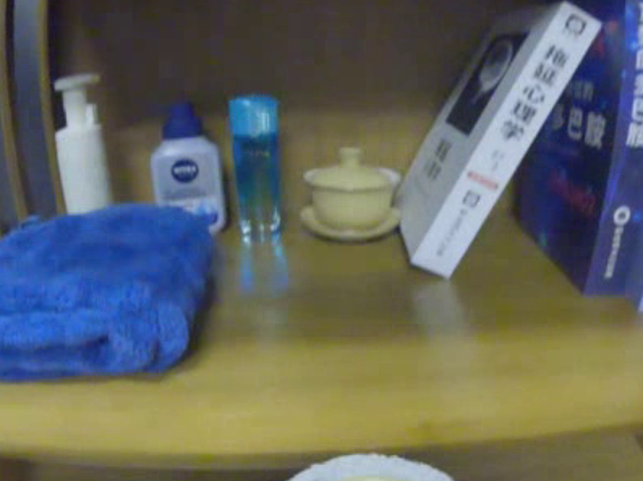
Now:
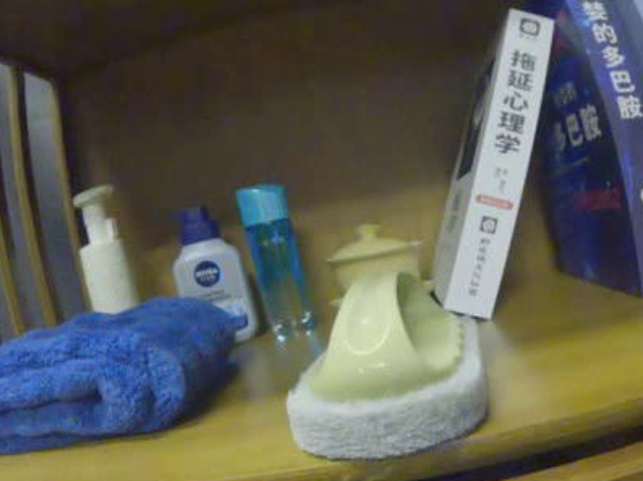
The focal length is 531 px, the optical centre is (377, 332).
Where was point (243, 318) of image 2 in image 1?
[214, 214]
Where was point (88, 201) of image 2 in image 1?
[70, 87]
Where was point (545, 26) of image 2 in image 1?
[590, 28]
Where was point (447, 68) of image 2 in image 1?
[470, 4]
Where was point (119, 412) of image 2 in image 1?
[128, 360]
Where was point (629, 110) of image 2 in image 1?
[635, 138]
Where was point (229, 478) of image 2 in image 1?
[240, 445]
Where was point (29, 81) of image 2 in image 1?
out of view
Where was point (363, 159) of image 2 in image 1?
[358, 76]
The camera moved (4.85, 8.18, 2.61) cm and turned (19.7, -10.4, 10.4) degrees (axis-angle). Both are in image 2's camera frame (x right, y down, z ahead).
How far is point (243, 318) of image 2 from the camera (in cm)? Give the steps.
Match in image 1: (214, 214)
Lens distortion: too large to triangulate
Estimated depth ≈ 45.5 cm
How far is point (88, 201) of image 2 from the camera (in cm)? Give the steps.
Match in image 1: (70, 87)
Lens distortion: too large to triangulate
Estimated depth ≈ 41.5 cm
